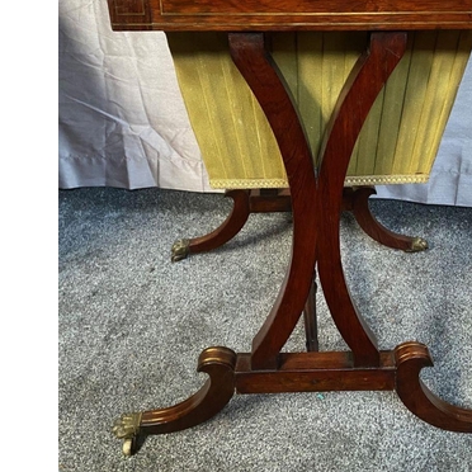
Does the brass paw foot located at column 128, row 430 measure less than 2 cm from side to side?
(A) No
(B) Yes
A

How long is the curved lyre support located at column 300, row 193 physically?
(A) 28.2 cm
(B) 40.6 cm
B

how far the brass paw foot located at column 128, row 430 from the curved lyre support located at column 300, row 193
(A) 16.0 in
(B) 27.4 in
A

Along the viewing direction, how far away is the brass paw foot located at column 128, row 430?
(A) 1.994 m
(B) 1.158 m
B

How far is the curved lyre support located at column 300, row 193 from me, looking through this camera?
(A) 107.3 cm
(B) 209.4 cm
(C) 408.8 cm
A

